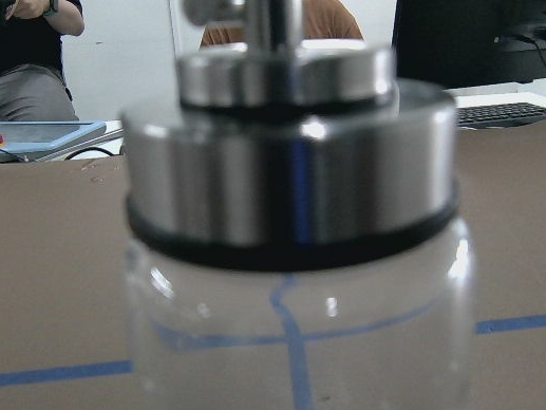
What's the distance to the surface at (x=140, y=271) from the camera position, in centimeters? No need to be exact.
Around 34 centimeters.
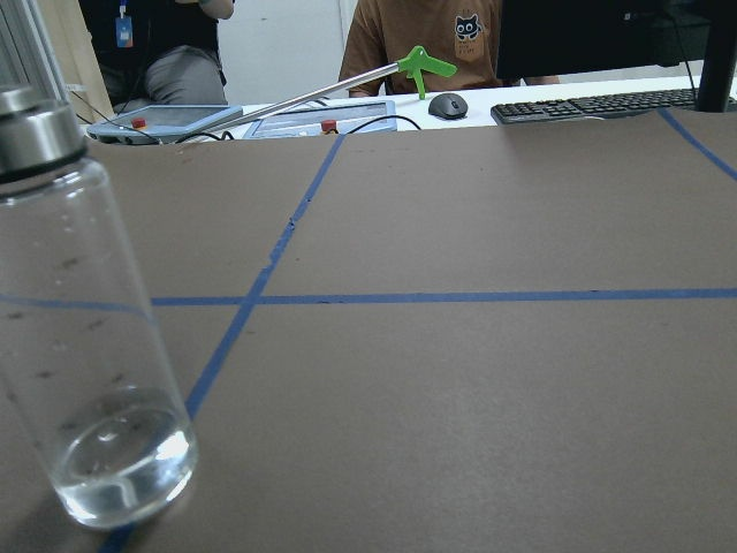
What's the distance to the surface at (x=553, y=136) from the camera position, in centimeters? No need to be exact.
Around 64 centimeters.
